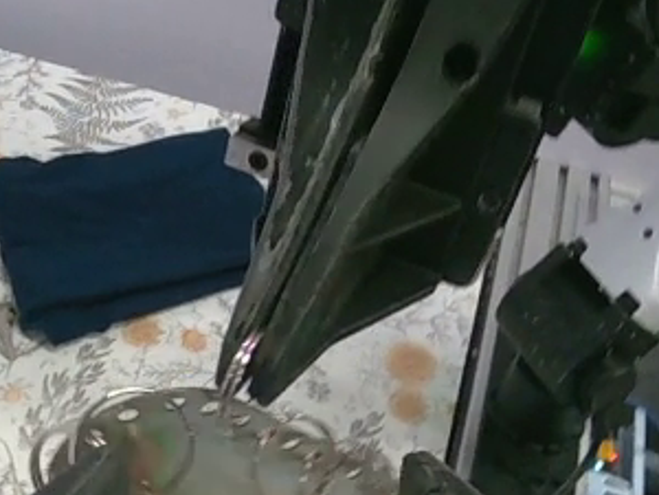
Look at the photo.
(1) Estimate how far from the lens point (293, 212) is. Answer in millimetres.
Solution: 177 mm
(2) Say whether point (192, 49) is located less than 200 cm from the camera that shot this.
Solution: yes
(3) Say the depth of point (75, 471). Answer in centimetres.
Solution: 12.4 cm
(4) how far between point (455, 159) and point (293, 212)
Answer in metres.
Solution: 0.055 m
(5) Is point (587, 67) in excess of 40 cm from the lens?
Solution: no
